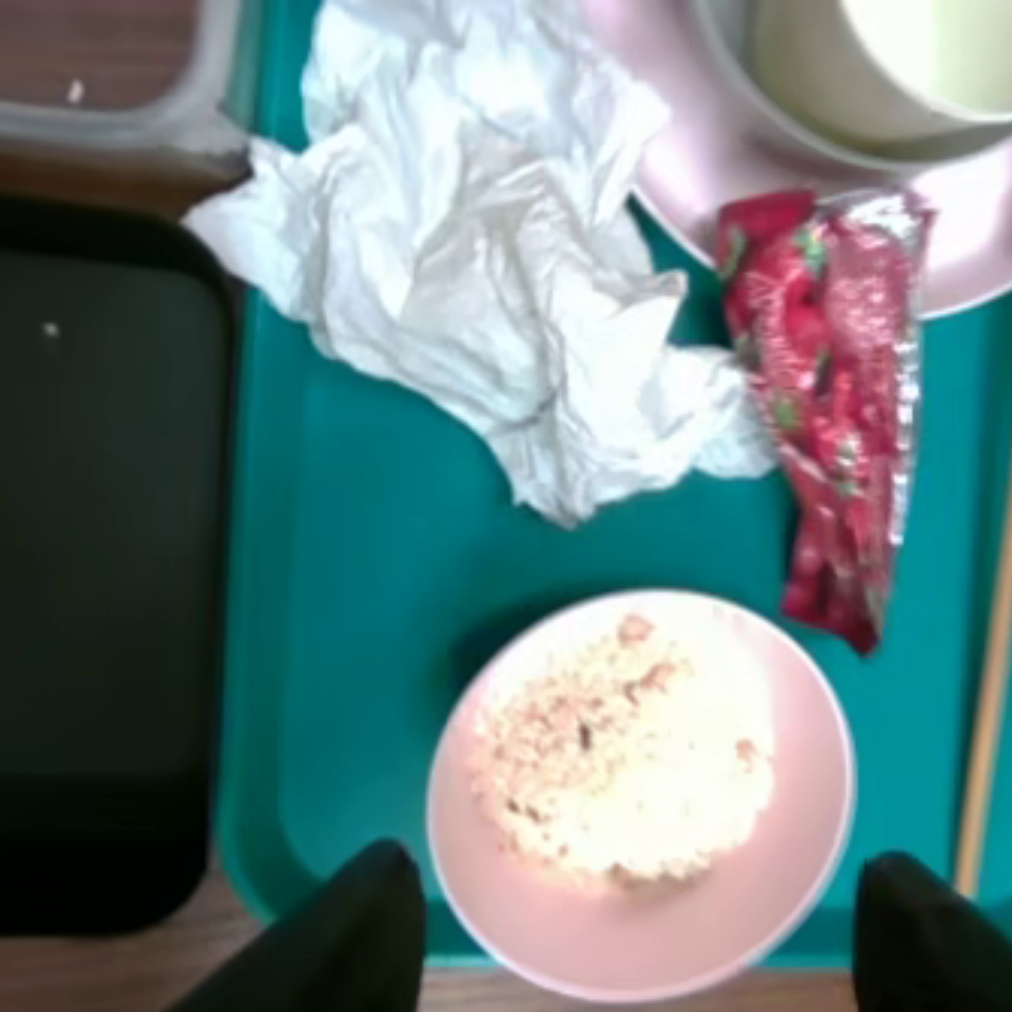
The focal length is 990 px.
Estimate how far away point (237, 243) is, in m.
0.251
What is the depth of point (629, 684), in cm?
30.0
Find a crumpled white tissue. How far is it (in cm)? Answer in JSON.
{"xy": [478, 246], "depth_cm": 24.6}
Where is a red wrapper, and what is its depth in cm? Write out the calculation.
Location: (838, 394)
Endpoints: (793, 618), (826, 202)
Span in pixels = √((826 - 793)² + (618 - 202)²) = 417 px
True span ≈ 12.5 cm
Distance = focal length · true span / span in pixels = 990 · 12.5 / 417 = 29.7 cm
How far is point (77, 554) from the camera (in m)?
0.277
